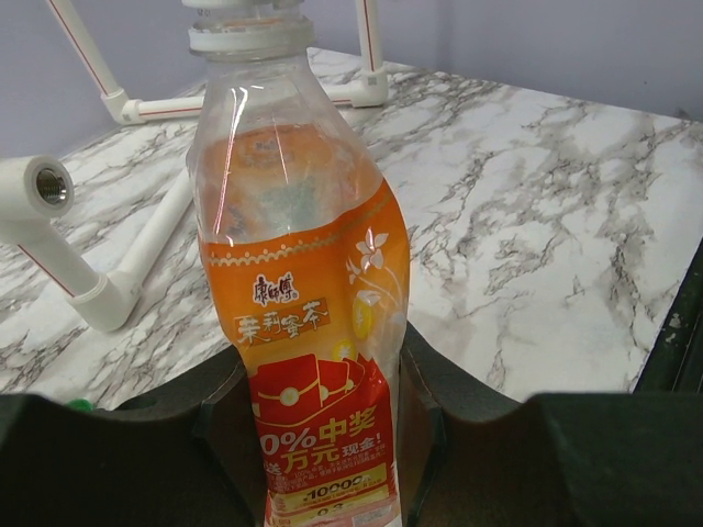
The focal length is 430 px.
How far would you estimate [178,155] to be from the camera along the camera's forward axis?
1.841 ft

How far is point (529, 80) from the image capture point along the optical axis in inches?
23.54

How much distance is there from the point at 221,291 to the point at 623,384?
0.925 feet

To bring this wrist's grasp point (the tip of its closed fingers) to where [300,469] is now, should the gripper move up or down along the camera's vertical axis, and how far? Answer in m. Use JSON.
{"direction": "down", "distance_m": 0.031}

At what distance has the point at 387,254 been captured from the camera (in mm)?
115

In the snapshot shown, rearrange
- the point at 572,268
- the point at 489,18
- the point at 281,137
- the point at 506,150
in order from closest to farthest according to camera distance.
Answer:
the point at 281,137 < the point at 572,268 < the point at 506,150 < the point at 489,18

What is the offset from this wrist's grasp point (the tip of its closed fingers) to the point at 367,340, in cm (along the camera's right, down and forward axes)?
(1.0, -0.1, -4.0)

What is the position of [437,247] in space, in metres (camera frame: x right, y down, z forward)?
(0.073, -0.019, 0.384)

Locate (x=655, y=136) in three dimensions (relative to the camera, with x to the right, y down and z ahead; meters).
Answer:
(0.320, -0.141, 0.454)

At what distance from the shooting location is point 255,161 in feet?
0.328

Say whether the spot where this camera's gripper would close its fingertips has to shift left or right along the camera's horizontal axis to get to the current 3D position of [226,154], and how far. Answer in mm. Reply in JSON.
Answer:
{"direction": "left", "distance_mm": 23}

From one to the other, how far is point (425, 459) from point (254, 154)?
0.074m

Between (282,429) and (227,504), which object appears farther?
(282,429)

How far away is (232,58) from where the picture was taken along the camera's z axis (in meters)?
0.097

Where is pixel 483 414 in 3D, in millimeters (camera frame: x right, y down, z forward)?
(20, 23, 67)

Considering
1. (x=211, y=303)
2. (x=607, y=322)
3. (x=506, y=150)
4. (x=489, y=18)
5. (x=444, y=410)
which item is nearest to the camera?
(x=444, y=410)

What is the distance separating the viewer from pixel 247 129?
0.328ft

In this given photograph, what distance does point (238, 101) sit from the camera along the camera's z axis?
0.100m

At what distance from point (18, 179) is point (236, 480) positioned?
24.9 cm

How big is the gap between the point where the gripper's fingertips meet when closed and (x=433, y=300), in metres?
0.208

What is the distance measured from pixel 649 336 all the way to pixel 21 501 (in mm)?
354

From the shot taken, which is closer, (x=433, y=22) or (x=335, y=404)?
(x=335, y=404)

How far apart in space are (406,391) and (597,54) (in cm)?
60.1

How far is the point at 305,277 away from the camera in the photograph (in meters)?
0.100

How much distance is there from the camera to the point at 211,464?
72mm

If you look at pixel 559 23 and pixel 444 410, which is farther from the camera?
pixel 559 23

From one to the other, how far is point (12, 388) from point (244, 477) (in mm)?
356
